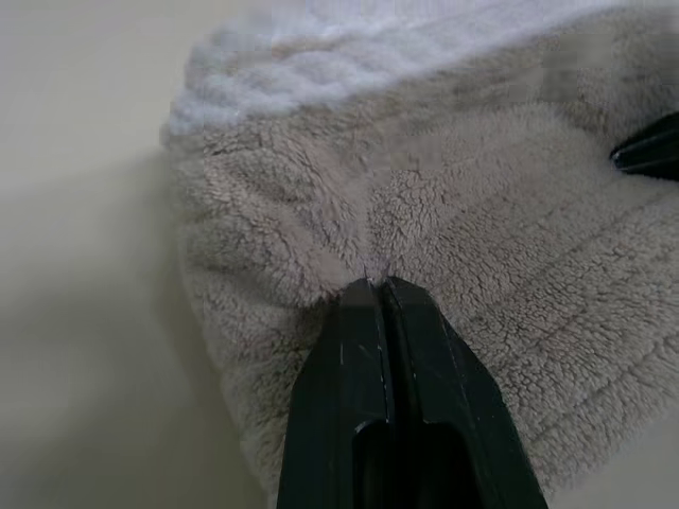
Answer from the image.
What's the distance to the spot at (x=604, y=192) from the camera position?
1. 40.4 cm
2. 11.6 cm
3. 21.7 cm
2

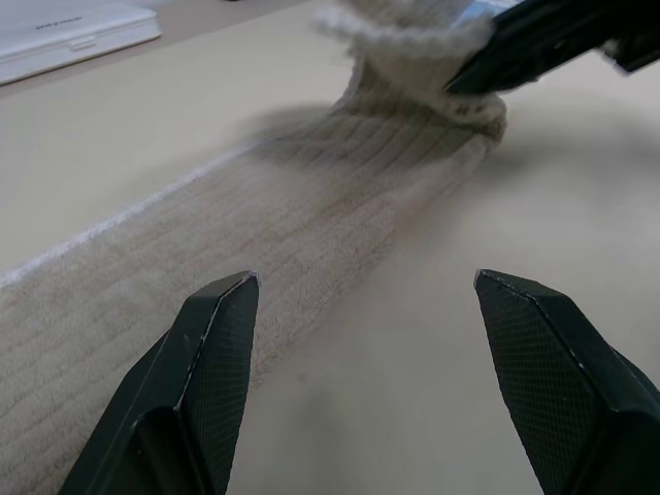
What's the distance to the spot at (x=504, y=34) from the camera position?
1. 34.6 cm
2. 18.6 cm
2

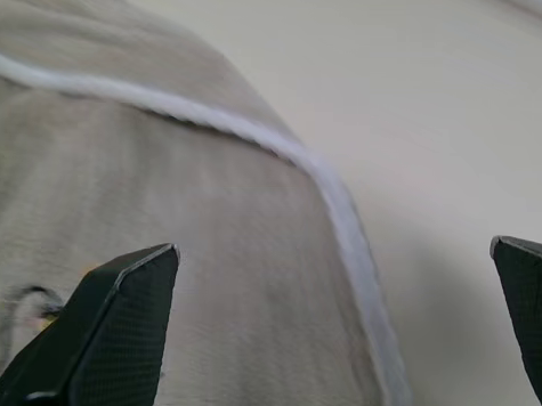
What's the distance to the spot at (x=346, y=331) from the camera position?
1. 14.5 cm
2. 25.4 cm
1

